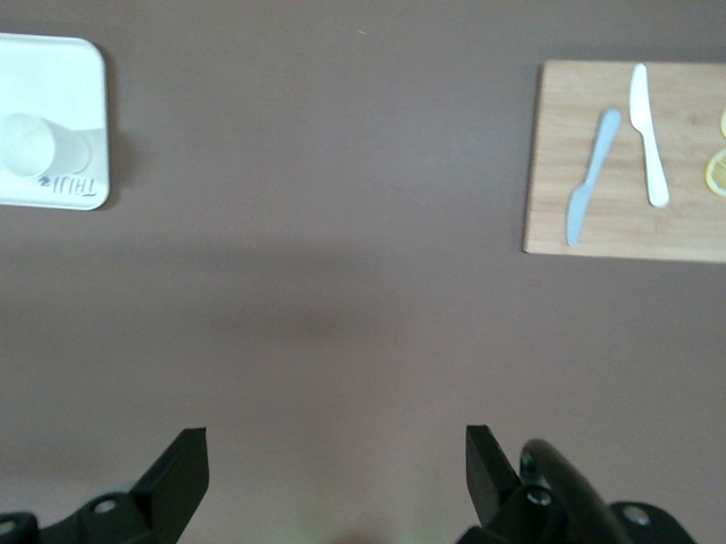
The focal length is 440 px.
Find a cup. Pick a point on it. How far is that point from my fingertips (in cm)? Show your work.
Where the fingertips would meet: at (336, 433), depth: about 16.4 cm
Cup: at (36, 146), depth: about 54.4 cm
Ahead = object depth - fingertip depth = 54.4 - 16.4 = 38.0 cm
Right of the fingertips: about -40.1 cm
Down from the fingertips: about -21.9 cm
Total distance = sqrt(ahead^2 + right^2 + down^2) = sqrt(38.0^2 + (-40.1)^2 + (-21.9)^2) = 59.4 cm
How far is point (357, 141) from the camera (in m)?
0.576
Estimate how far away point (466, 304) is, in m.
0.606
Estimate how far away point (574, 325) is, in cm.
60.3
